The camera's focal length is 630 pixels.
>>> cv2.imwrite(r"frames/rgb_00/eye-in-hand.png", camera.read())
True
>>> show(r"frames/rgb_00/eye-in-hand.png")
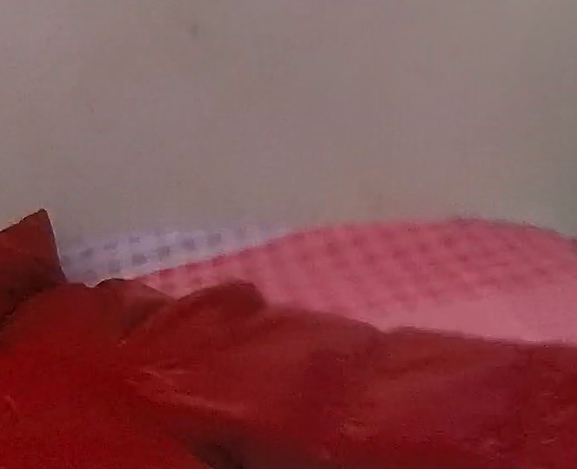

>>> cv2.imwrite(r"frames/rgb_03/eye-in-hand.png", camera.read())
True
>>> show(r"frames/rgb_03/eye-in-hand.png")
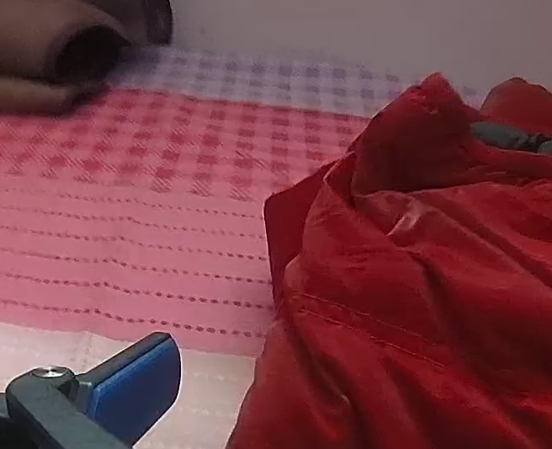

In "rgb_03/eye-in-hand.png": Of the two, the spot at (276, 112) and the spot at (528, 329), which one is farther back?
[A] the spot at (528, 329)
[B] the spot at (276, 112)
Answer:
[B] the spot at (276, 112)
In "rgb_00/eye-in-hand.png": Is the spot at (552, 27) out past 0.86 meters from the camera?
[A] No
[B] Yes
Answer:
[A] No
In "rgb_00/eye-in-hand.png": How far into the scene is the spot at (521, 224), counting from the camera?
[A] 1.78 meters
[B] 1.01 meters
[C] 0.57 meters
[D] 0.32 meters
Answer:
[C] 0.57 meters
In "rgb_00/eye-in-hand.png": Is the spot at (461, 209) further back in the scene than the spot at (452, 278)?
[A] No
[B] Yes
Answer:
[B] Yes
